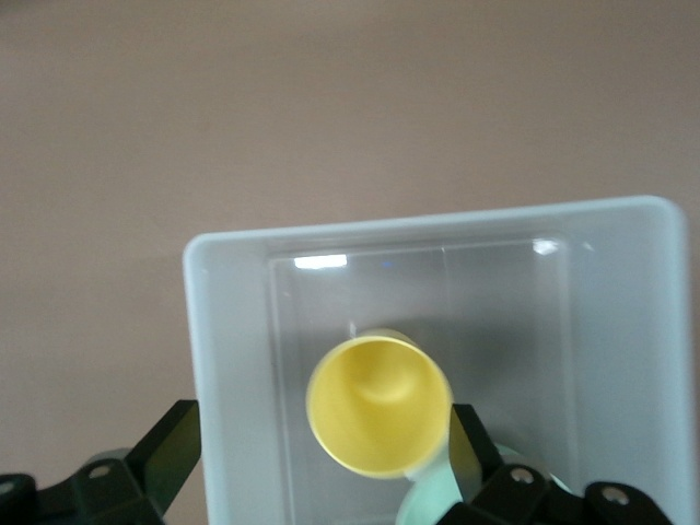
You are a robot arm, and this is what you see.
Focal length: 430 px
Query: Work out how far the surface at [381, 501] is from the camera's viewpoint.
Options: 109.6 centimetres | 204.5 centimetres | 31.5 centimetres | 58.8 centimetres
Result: 31.5 centimetres
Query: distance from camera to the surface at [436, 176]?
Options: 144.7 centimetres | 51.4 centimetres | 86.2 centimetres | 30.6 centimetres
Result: 30.6 centimetres
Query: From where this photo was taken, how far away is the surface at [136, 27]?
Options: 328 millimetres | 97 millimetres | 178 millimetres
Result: 328 millimetres
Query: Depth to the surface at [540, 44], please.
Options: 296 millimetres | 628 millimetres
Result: 296 millimetres
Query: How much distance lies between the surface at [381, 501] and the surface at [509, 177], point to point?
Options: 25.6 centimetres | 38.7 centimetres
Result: 25.6 centimetres
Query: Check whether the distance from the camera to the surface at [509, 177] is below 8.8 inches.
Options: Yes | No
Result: No
